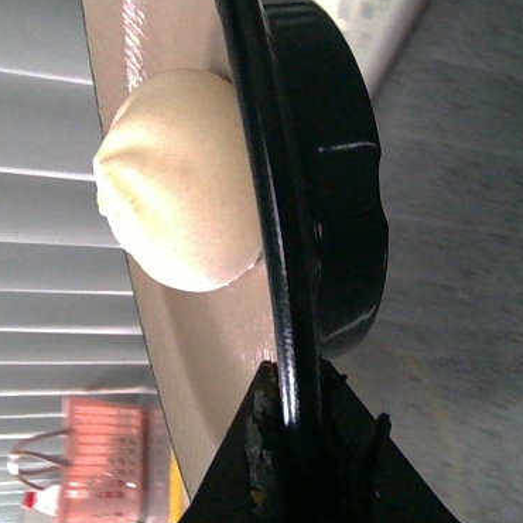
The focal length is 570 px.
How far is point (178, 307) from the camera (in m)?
0.230
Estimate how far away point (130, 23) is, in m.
0.205
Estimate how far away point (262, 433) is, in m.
0.076
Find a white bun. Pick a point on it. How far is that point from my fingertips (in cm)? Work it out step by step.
Where the fingertips would meet: at (277, 376), depth ≈ 10.0 cm
White bun: at (171, 159), depth ≈ 13.6 cm
Ahead = object depth - fingertip depth = 13.6 - 10.0 = 3.6 cm
Right of the fingertips ≈ -2.3 cm
Down from the fingertips ≈ -4.4 cm
Total distance = sqrt(ahead^2 + right^2 + down^2) = sqrt(3.6^2 + (-2.3)^2 + (-4.4)^2) = 6.1 cm
